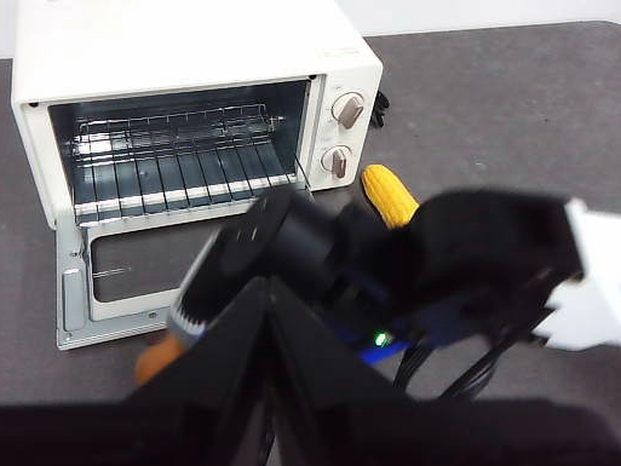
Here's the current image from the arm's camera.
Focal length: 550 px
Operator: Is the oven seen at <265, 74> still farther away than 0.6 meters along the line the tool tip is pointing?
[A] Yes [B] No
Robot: B
